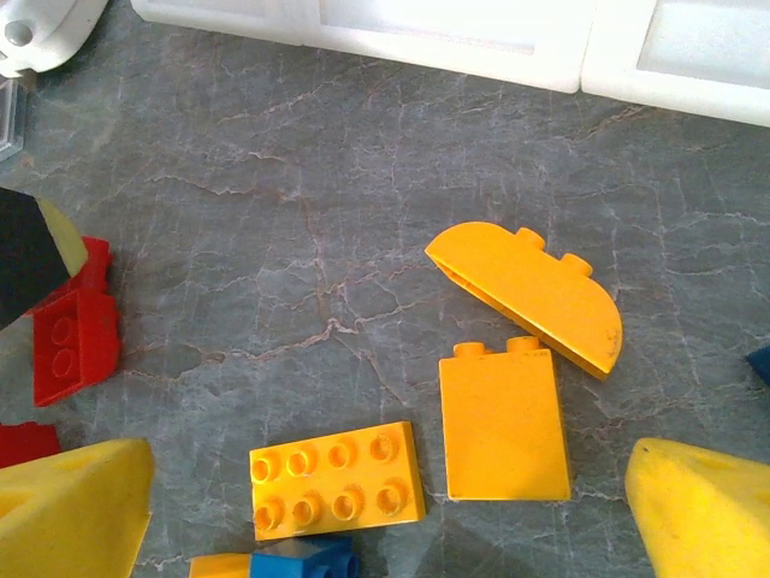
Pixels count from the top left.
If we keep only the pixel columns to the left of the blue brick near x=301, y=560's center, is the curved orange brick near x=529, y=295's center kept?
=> No.
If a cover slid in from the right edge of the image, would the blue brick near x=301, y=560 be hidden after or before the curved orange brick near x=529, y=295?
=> After.
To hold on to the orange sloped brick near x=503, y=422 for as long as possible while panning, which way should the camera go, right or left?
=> Right.
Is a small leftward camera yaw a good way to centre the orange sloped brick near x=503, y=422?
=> No.
